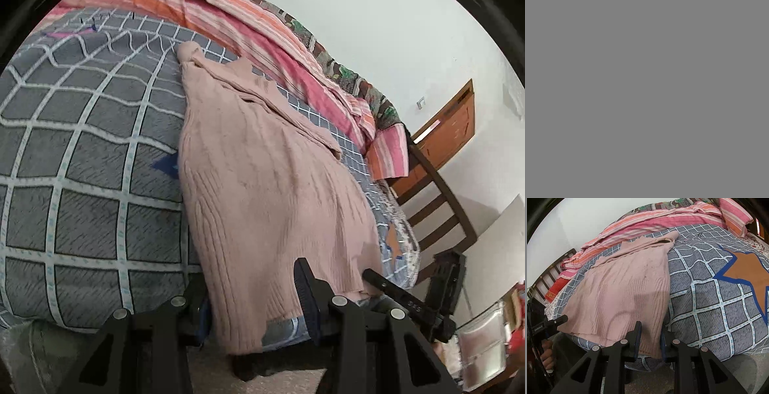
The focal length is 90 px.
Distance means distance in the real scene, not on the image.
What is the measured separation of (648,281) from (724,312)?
111 mm

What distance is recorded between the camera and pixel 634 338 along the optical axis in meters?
0.083

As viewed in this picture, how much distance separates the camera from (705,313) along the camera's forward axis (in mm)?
93

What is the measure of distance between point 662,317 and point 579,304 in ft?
0.705

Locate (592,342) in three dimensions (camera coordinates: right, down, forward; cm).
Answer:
(-10.5, 7.8, 13.5)

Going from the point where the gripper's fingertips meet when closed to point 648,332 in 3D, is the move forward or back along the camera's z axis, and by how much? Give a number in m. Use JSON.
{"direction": "back", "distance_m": 0.026}

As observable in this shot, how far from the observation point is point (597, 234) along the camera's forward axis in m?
0.716

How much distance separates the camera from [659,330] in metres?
0.097

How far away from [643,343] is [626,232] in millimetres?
599

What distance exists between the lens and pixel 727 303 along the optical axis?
0.289ft

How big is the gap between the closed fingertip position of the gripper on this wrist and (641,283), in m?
0.063

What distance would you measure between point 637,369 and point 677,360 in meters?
0.086

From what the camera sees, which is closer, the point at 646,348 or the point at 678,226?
the point at 646,348

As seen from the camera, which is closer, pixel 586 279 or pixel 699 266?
pixel 699 266

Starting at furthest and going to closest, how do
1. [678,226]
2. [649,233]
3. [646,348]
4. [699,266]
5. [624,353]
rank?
[649,233] → [678,226] → [699,266] → [646,348] → [624,353]

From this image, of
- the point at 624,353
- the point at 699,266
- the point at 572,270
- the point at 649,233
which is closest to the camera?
the point at 624,353

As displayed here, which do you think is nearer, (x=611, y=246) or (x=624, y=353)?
(x=624, y=353)

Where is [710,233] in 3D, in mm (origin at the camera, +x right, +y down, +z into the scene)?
(258, -287, 257)

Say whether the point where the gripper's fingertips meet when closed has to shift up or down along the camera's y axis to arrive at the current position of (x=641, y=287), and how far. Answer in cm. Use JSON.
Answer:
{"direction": "up", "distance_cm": 5.5}

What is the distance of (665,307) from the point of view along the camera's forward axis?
4.24 inches

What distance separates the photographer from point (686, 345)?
7.1 cm

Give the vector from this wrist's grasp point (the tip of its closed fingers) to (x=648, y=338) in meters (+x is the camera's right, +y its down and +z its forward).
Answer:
(-0.003, 0.007, -0.028)

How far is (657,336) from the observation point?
9.7 cm

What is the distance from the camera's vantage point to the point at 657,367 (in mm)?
96

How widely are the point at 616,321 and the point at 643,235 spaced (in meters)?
0.497

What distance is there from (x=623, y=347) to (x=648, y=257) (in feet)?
0.546

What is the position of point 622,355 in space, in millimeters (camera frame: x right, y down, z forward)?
(-22, 43, 61)
